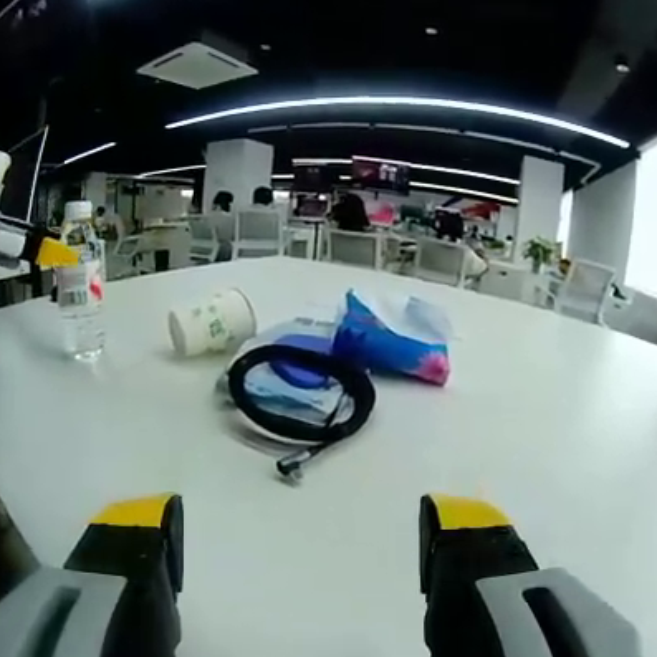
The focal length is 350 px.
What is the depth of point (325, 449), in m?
0.258
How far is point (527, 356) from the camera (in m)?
0.465
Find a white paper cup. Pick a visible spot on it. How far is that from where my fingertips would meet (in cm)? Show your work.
Where the fingertips would meet: pixel (319, 485), depth ≈ 12.8 cm
White paper cup: pixel (220, 321), depth ≈ 40.0 cm
Ahead = object depth - fingertip depth = 40.0 - 12.8 = 27.2 cm
Right of the fingertips ≈ -9.2 cm
Down from the fingertips ≈ -8.0 cm
Total distance = √(ahead² + right² + down²) = √(27.2² + (-9.2)² + (-8.0)²) = 29.8 cm
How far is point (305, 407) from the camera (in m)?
0.294
